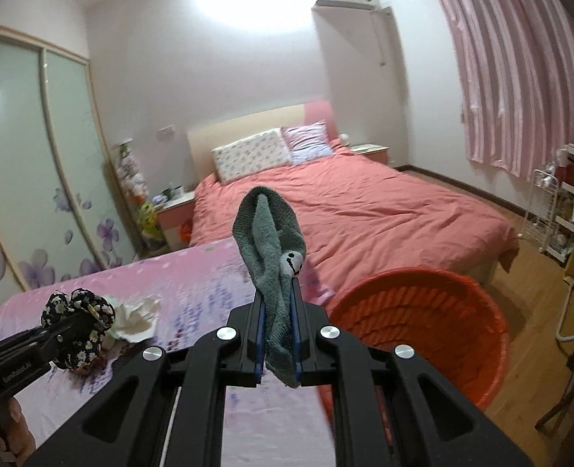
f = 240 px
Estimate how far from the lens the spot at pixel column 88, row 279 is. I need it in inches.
19.5 in.
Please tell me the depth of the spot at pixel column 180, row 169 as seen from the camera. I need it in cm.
212.7 cm.
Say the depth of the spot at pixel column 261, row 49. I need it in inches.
72.9 in.
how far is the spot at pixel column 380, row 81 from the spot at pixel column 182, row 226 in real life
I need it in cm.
263.2 cm.
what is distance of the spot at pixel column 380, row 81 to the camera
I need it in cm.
224.4 cm.
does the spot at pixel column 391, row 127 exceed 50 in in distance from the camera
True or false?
True.
